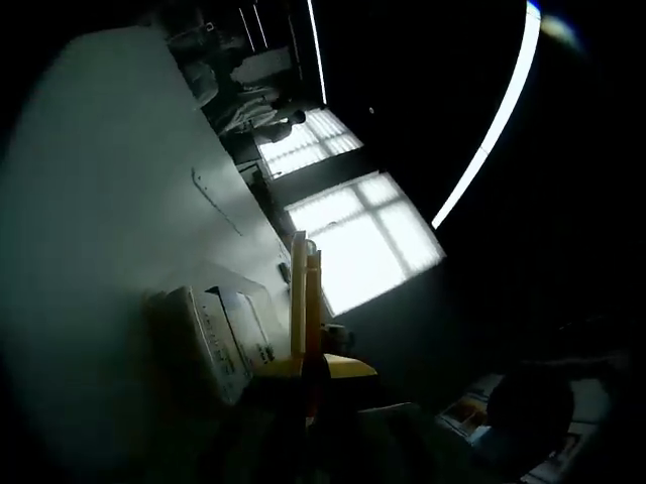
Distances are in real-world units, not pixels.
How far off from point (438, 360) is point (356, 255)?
5.767ft

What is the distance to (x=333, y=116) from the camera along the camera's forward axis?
13.839ft

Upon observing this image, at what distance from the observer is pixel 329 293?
2.654 m

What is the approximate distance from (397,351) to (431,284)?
3.197 ft

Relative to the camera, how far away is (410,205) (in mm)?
3090

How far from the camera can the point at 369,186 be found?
10.833 ft

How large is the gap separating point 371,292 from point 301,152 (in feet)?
9.375

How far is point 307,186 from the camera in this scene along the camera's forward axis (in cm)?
333.9

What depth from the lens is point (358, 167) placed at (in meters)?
3.413

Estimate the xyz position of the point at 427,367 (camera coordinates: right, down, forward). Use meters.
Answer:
(1.282, 1.339, 2.080)

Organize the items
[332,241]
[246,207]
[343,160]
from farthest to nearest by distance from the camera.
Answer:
1. [343,160]
2. [332,241]
3. [246,207]

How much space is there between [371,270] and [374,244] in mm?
388

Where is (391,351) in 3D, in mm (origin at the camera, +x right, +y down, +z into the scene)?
(833, 1127, 2250)

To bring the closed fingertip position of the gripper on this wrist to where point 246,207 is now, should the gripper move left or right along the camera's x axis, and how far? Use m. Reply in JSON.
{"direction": "left", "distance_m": 0.187}

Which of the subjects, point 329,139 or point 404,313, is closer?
point 404,313

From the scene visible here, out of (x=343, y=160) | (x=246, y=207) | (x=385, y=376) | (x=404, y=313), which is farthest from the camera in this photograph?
(x=343, y=160)

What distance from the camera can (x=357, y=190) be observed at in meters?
3.298

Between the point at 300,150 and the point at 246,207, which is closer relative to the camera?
the point at 246,207

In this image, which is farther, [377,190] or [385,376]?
[377,190]

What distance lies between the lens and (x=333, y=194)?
330.7 cm

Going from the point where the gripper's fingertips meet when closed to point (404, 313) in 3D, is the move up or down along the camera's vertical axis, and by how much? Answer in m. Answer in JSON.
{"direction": "down", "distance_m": 0.654}

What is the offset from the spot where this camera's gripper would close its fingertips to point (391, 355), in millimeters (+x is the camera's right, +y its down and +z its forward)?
(833, 1121, 2103)

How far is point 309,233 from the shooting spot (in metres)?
3.053

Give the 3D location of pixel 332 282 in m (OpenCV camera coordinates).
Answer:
(0.155, 0.345, 2.715)

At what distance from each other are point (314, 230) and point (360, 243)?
68.7cm

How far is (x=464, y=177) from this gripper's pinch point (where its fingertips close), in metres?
2.280

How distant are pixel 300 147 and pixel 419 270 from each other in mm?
3096
